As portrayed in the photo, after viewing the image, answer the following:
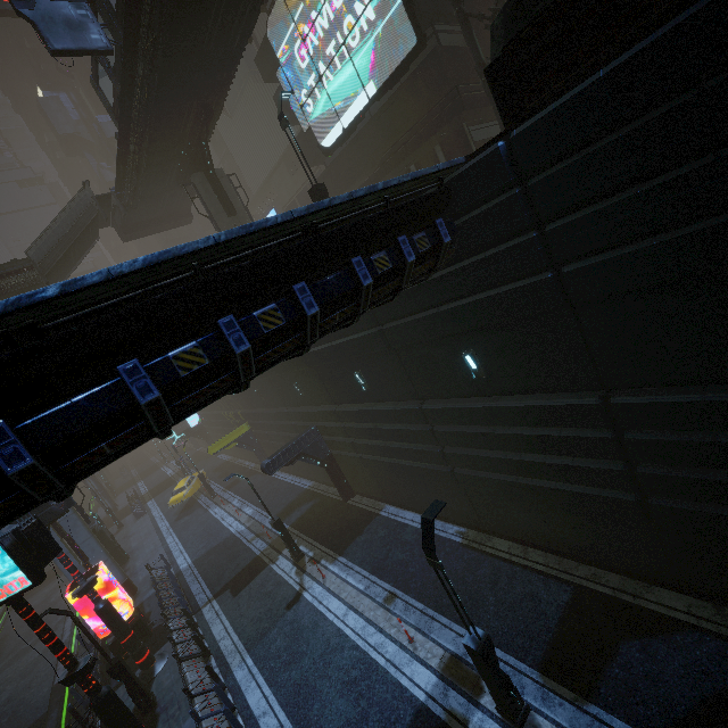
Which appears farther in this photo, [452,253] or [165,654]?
[165,654]

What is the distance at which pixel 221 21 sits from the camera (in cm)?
1559

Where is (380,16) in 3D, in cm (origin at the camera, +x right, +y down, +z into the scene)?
(79, -1674, 1753)

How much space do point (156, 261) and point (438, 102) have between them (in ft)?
67.2

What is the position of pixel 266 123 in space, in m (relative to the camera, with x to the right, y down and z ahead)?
(-8.92, -22.06, 33.38)

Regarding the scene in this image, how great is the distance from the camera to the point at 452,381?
11.6 m

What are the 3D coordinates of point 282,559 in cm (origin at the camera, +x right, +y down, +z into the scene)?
(-428, 1027, 1916)

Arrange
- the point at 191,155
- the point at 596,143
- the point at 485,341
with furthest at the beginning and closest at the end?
1. the point at 191,155
2. the point at 485,341
3. the point at 596,143

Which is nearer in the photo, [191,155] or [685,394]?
[685,394]

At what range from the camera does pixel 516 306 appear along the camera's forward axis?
28.2ft

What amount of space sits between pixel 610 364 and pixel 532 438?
3113 millimetres

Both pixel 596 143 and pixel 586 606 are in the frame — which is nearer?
pixel 596 143

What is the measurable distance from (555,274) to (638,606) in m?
9.07

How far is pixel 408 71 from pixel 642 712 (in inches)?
1029

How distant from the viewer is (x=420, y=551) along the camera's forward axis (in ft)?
49.3

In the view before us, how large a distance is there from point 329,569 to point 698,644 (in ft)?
42.1

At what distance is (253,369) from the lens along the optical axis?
5652mm

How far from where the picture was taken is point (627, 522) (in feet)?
31.7

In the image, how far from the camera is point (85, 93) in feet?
192

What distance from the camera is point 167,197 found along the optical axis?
91.9 ft

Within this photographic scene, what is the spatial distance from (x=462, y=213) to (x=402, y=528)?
13.9m

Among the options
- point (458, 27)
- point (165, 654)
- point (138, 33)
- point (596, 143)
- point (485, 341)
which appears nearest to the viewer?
point (596, 143)

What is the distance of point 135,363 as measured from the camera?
4.46 m
